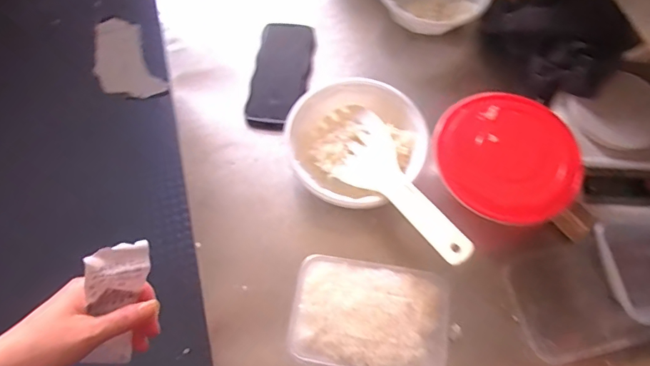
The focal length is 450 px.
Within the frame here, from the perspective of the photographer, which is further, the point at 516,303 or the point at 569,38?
the point at 569,38

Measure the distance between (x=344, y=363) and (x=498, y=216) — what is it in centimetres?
22.8

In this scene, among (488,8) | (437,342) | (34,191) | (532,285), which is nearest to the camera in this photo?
(437,342)

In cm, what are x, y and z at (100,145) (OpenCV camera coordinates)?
(-86.0, -14.4, 170.7)

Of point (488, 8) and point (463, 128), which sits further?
point (488, 8)

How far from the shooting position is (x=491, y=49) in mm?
652

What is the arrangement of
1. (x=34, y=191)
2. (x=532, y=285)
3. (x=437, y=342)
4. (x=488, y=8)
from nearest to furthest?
(x=437, y=342) → (x=532, y=285) → (x=488, y=8) → (x=34, y=191)

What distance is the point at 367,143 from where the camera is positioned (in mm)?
541

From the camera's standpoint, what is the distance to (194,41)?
0.67 meters

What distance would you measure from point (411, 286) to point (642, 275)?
0.887 feet

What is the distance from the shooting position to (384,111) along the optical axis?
22.00 inches

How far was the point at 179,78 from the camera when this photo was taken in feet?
2.08

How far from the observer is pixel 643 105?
54.8 centimetres

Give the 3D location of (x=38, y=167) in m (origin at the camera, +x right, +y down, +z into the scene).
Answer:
(-1.000, -0.057, 1.557)

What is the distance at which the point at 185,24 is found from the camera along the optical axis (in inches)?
27.42

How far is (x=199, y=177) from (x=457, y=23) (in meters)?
0.41

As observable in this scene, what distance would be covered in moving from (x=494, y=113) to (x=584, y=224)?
157 millimetres

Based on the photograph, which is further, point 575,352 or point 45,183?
point 45,183

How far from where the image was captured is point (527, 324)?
1.651ft

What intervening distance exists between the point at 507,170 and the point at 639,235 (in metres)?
0.18

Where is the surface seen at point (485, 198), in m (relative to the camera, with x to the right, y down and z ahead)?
(0.179, 0.017, 0.503)

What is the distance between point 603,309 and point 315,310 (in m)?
0.33

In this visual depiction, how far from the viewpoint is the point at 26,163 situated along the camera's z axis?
5.049ft
